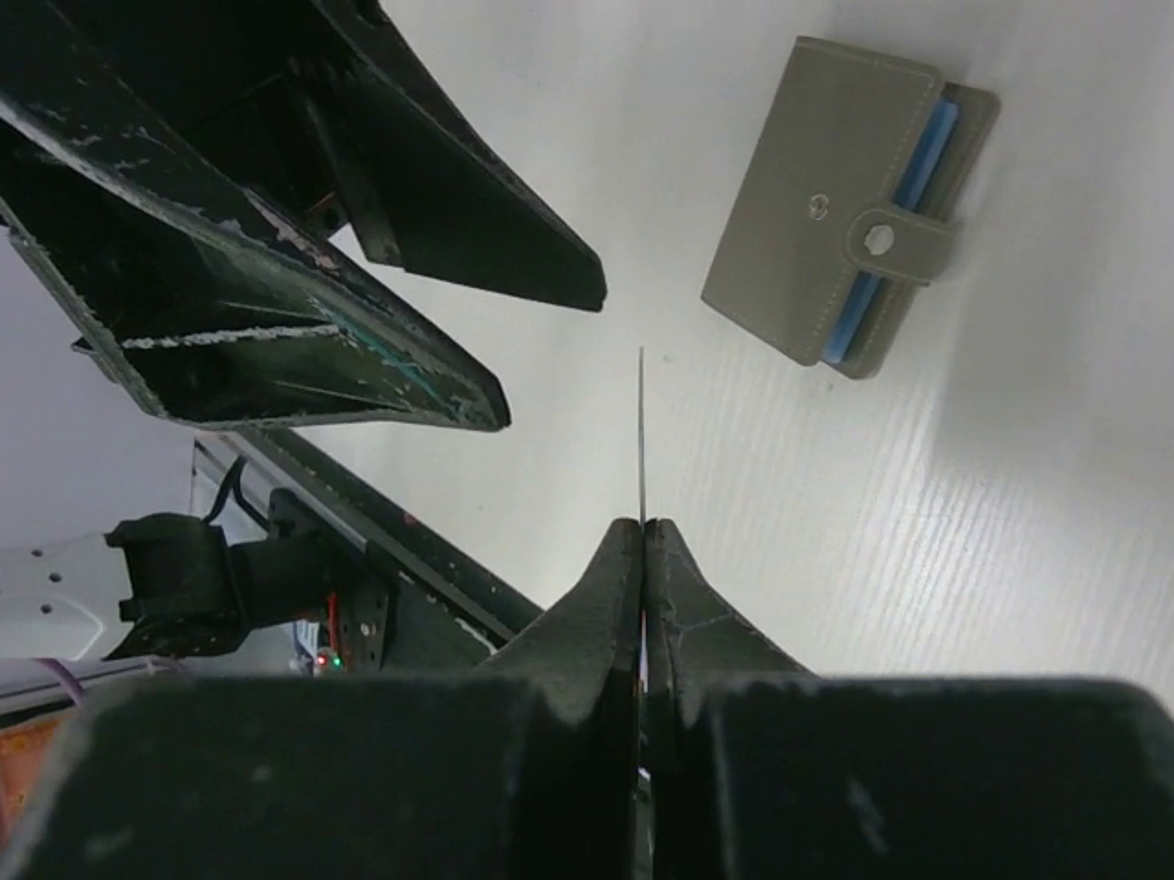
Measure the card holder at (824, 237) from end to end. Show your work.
Real size ≈ 10.3 cm
Opposite edges: (793, 358), (905, 61)
Size in pixels = √((905 - 793)² + (358 - 61)²) = 317 px
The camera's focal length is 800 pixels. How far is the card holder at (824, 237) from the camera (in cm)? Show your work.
Depth = focal length × real size / size in pixels = 800 × 10.3 / 317 = 26.0 cm
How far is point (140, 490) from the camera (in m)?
0.785
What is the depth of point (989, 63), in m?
0.259
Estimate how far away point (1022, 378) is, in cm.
25.7
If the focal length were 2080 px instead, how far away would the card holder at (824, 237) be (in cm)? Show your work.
Depth = focal length × real size / size in pixels = 2080 × 10.3 / 317 = 67.6 cm
